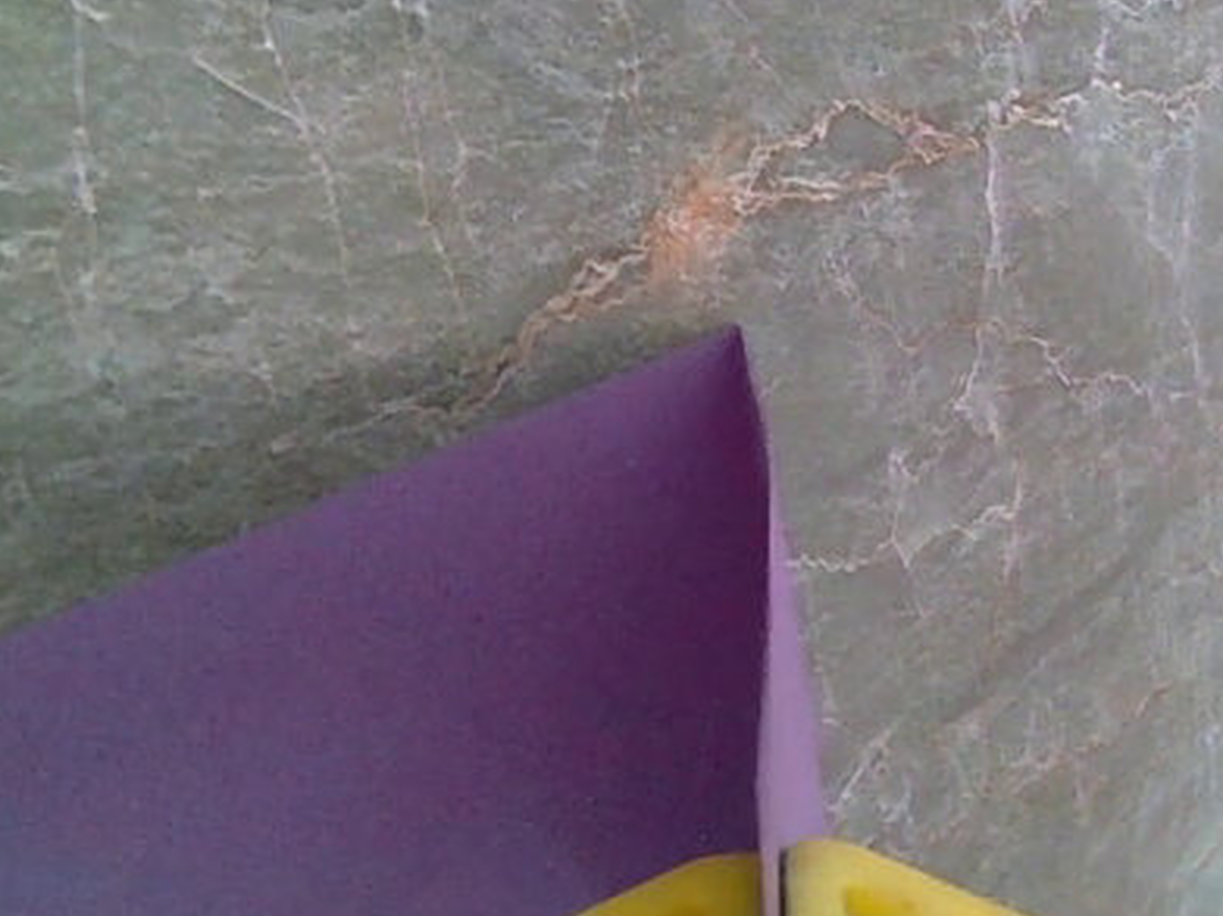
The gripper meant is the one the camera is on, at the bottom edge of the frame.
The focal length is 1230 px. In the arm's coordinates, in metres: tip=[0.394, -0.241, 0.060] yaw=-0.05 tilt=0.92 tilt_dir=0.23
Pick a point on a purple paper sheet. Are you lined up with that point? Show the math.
Purple paper sheet: at (286, 776)
Spot straight below the gripper: (469, 756)
Error right in the image ≈ -0.017 m
Error up in the image ≈ 0.005 m
Image right, in the arm's axes = (cos(yaw), sin(yaw)) = (cos(-0.05), sin(-0.05)) = (0.999, -0.050)
Image up, in the arm's axes = (-sin(yaw), cos(yaw)) = (0.050, 0.999)
Move = error right × image right + error up × image up = -0.017 × (0.999, -0.050) + 0.005 × (0.050, 0.999) = (-0.017, 0.006) m
Target = tip + move = (0.394, -0.241) + (-0.017, 0.006) = (0.377, -0.235) m
Length of the move = √((-0.017)² + 0.006²) = 0.018 m
Lined up (within 0.02 m)? 0.018 < 0.02, so yes
